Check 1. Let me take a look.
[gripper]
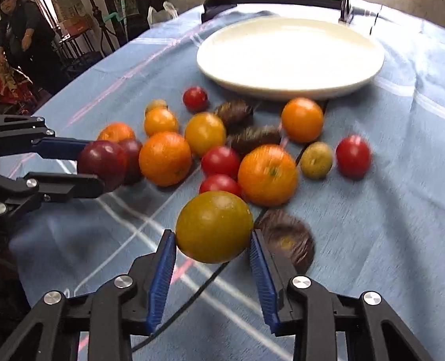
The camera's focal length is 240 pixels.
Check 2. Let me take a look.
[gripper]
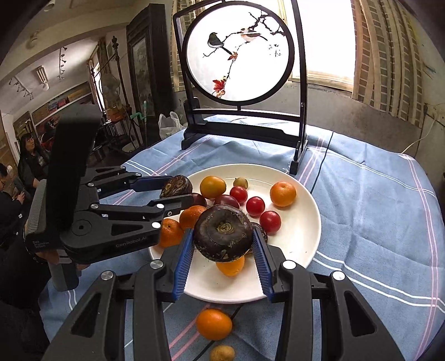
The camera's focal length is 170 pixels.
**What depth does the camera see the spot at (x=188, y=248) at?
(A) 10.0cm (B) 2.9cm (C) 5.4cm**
(A) 10.0cm

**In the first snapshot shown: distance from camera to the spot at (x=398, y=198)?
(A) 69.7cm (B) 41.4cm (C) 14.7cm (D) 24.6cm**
(C) 14.7cm

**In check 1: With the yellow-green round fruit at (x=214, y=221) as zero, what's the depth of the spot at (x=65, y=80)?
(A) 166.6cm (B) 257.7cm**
(B) 257.7cm

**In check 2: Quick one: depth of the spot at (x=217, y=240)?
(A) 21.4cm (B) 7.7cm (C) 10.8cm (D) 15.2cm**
(C) 10.8cm

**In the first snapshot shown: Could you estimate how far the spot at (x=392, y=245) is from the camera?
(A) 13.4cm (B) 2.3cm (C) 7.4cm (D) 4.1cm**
(A) 13.4cm

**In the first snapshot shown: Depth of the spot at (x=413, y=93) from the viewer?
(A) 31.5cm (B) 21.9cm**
(B) 21.9cm

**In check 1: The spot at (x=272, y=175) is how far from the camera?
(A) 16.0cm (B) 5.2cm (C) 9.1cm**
(A) 16.0cm

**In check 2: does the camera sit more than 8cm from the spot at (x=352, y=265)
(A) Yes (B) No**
(A) Yes

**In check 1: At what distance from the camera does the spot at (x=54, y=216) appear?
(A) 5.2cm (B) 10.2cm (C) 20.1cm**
(C) 20.1cm

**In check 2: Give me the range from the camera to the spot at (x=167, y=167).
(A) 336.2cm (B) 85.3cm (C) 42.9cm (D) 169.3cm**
(C) 42.9cm

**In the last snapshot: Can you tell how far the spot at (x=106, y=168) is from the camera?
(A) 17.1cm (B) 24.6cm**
(A) 17.1cm

